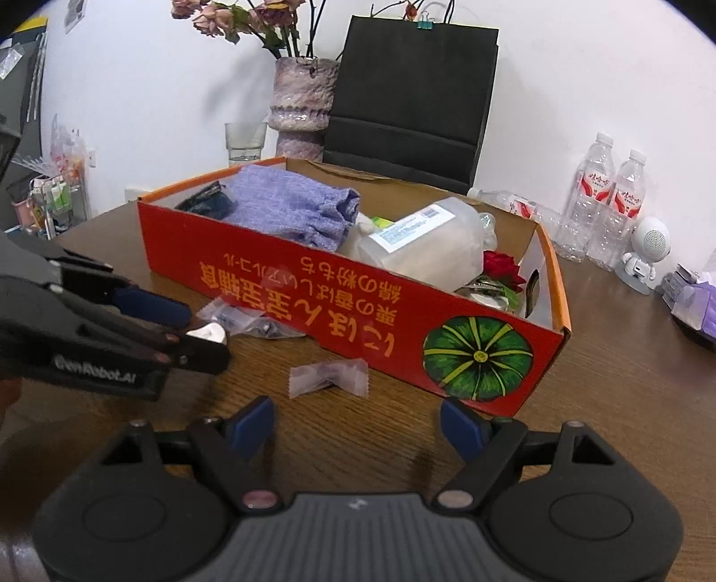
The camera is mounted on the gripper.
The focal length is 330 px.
d(the black paper bag at <412, 90>, the surface at <179, 198>) - 38.5 cm.
lens-to-surface at <371, 96> distance - 45.2 cm.
the black paper bag at <412, 90> z-depth - 42.3 cm.
the flower vase at <302, 108> → the surface at <386, 240> length - 45.3 cm.
depth gap the flower vase at <302, 108> vs the surface at <386, 240> - 28.6 cm.
depth reading for the surface at <179, 198> - 27.1 cm.
distance camera to the surface at <489, 325> - 15.7 cm.
